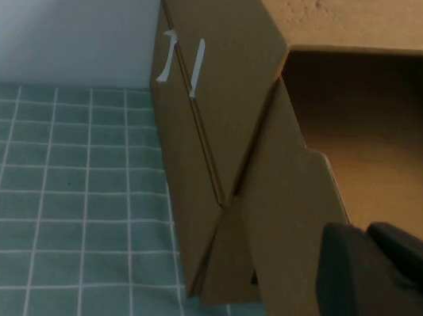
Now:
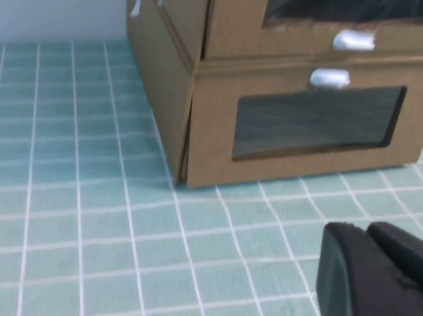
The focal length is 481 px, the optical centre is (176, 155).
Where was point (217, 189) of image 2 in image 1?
[230, 307]
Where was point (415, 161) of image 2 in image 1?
out of view
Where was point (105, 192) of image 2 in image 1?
[109, 300]
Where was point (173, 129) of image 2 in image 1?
[190, 239]
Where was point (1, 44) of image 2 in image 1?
[18, 85]
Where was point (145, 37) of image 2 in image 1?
[170, 112]
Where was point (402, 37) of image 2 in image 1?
out of view
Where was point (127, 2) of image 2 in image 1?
[155, 56]
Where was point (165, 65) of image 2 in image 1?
[189, 165]
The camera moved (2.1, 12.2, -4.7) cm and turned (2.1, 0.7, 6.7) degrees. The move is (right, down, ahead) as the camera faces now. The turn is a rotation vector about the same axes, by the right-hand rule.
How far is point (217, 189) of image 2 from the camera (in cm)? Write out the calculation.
In image 1: (230, 307)
Lens distortion: small
With the camera's turn undone = (230, 307) rotated by (-2.1, -0.7, -6.7) degrees = (243, 319)
Parallax in y = 319 - 189 = 130 px
Pixels from centre = 319 - 155 = 164 px
Depth = (focal length * move down - pixels from centre * move ahead) / parallax = (481 * 12.2 - 164 * (-4.7)) / 130 = (5868.2 - (-770.8)) / 130 = 6639 / 130 = 51.1 cm
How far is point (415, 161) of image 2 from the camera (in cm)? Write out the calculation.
In image 1: out of view, so can't triangulate
Estimated depth: about 55.7 cm
